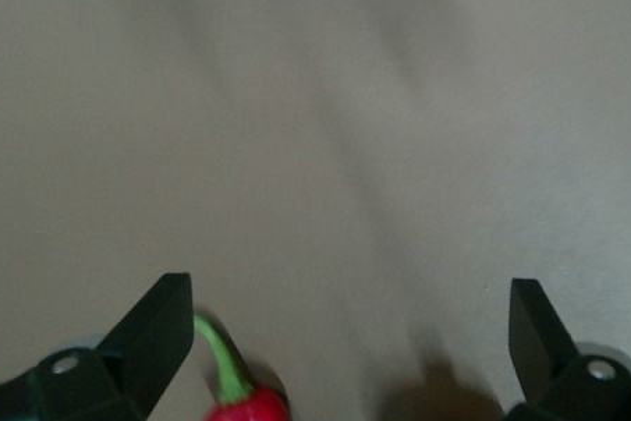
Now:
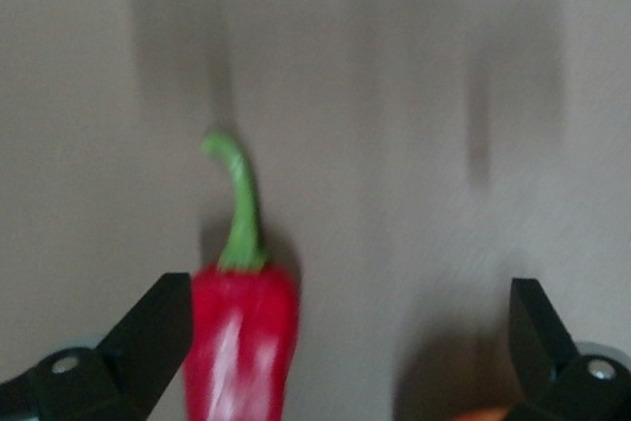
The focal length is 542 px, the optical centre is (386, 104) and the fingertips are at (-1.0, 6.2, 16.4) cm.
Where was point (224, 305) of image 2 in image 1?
out of view
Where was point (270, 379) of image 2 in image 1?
out of view
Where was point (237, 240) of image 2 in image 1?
[226, 383]
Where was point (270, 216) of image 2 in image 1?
[248, 357]
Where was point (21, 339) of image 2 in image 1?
out of view
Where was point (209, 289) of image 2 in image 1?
out of view
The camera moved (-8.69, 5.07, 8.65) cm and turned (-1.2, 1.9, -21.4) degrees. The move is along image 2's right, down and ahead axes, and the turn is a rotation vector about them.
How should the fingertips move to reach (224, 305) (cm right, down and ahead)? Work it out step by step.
Match in image 1: out of view, so can't triangulate
Estimated depth: about 18.9 cm
Right of the camera = (x - centre x) * depth / focal length = (224 - 386) * 18.9 / 542 = -5.6 cm
Down from the camera = (y - centre y) * depth / focal length = (305 - 104) * 18.9 / 542 = 7.0 cm
Offset = (right, down, depth) - fingertips = (-5.6, 7.0, 18.9) - (-1.0, 6.2, 16.4) = (-4.6, 0.8, 2.5) cm
Between the fingers? no
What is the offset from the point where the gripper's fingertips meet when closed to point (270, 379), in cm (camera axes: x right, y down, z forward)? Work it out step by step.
Match in image 1: out of view, so can't triangulate
Estimated depth: about 19.0 cm
Right of the camera = (x - centre x) * depth / focal length = (270 - 386) * 19.0 / 542 = -4.1 cm
Down from the camera = (y - centre y) * depth / focal length = (379 - 104) * 19.0 / 542 = 9.6 cm
Offset = (right, down, depth) - fingertips = (-4.1, 9.6, 19.0) - (-1.0, 6.2, 16.4) = (-3.1, 3.4, 2.6) cm
Between the fingers? no
